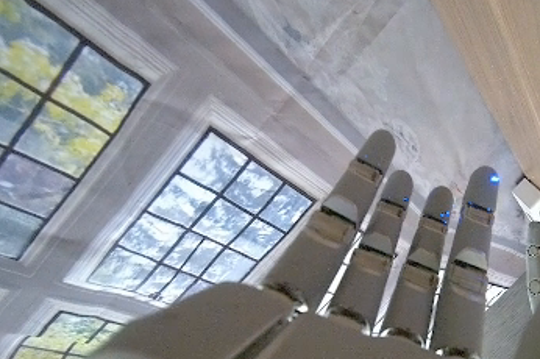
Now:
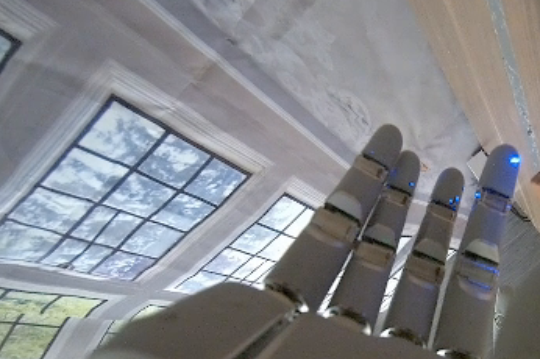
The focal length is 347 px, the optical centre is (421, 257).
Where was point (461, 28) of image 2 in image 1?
[507, 22]
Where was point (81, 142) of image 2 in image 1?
[182, 170]
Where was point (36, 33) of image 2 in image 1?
[161, 76]
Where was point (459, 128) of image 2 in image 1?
[501, 156]
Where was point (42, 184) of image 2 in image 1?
[148, 210]
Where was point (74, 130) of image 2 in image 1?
[178, 158]
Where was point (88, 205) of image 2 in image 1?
[180, 231]
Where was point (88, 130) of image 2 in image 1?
[188, 158]
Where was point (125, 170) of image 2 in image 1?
[213, 196]
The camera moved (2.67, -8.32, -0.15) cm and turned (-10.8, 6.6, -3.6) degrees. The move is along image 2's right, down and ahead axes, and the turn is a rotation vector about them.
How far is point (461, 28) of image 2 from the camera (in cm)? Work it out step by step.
In image 1: (507, 22)
Lens distortion: small, but non-square pixels can throw off triangulation
Depth ≈ 30.1 cm
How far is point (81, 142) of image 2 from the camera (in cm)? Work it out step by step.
In image 1: (182, 170)
Lens distortion: small, but non-square pixels can throw off triangulation
Depth ≈ 37.1 cm
